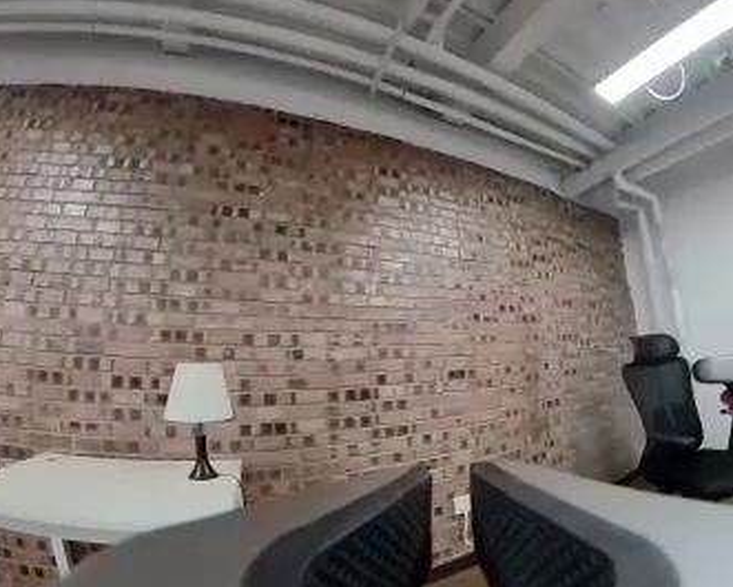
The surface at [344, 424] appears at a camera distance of 134 cm.
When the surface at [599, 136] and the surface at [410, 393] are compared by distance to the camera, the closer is the surface at [410, 393].
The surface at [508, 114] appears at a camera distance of 165 cm.
